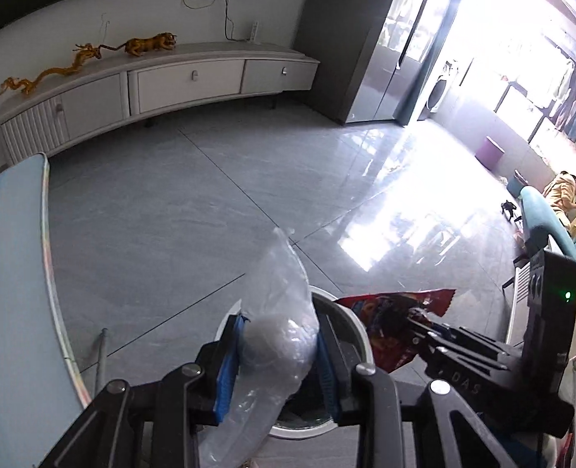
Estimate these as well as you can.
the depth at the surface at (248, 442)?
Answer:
80 mm.
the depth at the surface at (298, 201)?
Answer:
971 mm.
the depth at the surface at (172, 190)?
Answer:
850 mm.
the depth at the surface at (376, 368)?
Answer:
74 mm.
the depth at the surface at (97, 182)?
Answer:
787 mm.
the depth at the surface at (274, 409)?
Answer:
91 mm.
